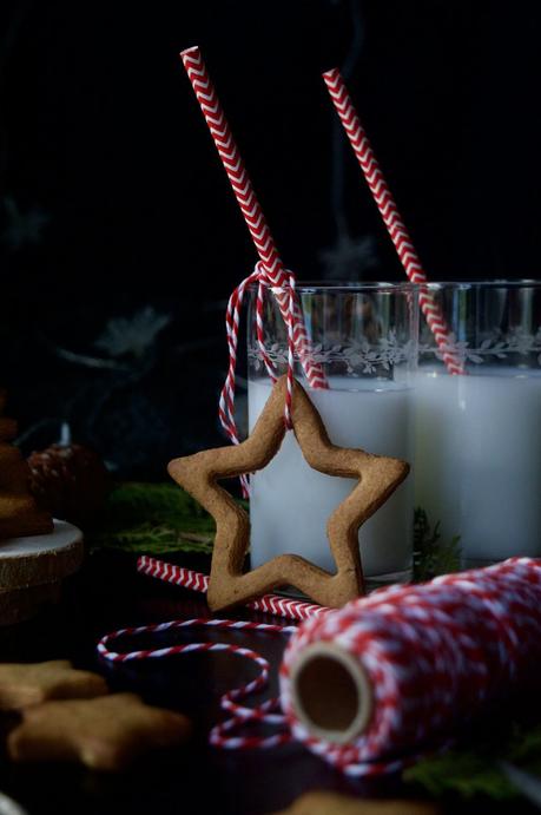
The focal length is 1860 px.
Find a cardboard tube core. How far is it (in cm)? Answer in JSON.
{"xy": [331, 692], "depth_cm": 50.9}
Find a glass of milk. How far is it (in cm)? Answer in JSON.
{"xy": [349, 418], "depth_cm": 63.3}
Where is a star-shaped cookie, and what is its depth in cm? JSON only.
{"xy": [238, 523], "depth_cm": 63.3}
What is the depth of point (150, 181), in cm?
91.2
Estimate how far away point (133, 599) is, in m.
0.654
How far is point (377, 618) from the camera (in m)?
0.501
